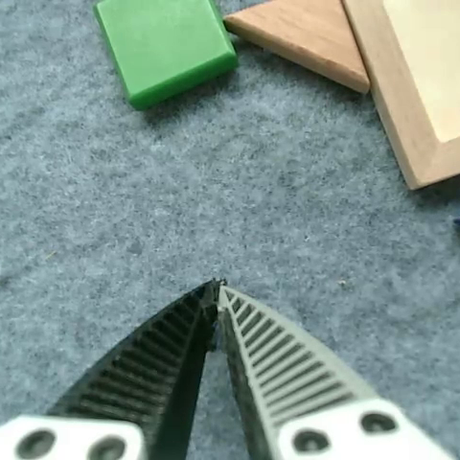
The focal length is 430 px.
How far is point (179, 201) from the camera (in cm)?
13.7
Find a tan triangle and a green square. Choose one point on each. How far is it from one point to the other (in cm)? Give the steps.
Tan triangle: pixel (309, 33), depth ≈ 12.6 cm
Green square: pixel (170, 45), depth ≈ 13.0 cm
Difference in the image plane ≈ 4.1 cm
Depth difference = 13.0 - 12.6 = 0.4 cm
Distance = √(difference in the image plane² + depth difference²) = √(4.1² + 0.4²) = 4.1 cm
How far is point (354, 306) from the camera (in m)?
0.130
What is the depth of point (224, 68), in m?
0.131
